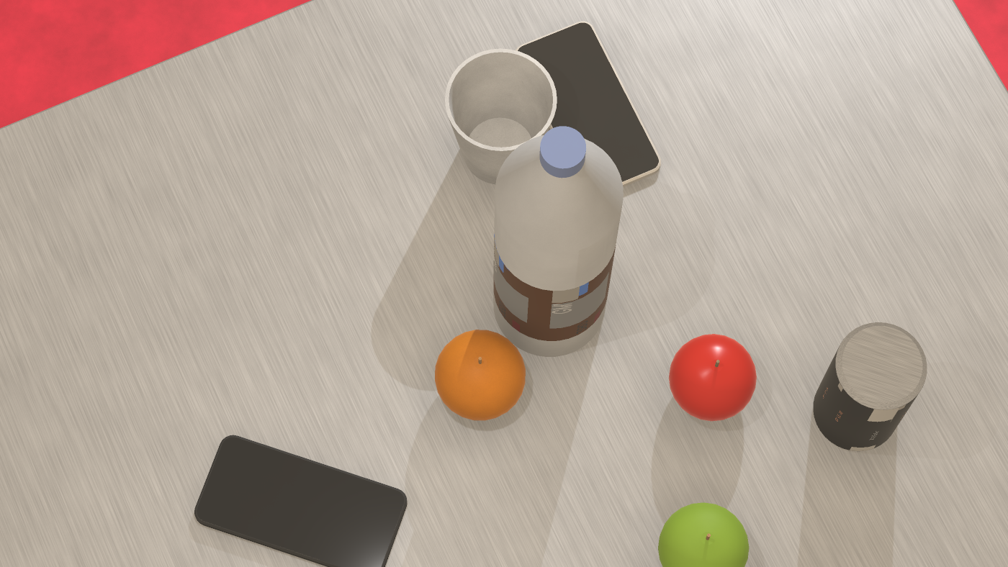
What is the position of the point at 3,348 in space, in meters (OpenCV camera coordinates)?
(-0.388, 0.051, 1.692)

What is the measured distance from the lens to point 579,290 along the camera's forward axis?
5.108ft

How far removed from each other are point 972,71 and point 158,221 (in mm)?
670

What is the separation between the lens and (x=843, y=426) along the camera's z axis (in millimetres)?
1621

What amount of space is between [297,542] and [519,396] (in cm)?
20.0

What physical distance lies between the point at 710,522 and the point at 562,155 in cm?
33.1

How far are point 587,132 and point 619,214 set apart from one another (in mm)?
275

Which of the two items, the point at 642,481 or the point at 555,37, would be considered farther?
the point at 555,37

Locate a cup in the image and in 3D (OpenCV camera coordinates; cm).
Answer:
[498, 107], at (-0.4, -14.1, 174.3)

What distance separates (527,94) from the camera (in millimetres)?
1712

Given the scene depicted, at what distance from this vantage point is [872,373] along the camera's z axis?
1564 millimetres

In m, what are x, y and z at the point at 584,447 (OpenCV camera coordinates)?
(0.062, 0.126, 1.669)

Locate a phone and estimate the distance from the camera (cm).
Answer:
(299, 506), 164.4 cm

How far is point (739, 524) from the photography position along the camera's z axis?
5.257 feet

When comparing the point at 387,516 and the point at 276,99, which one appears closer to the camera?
the point at 387,516

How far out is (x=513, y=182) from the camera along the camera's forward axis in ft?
4.81

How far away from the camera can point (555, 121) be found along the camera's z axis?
175.2cm

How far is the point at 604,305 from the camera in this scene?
1.66m
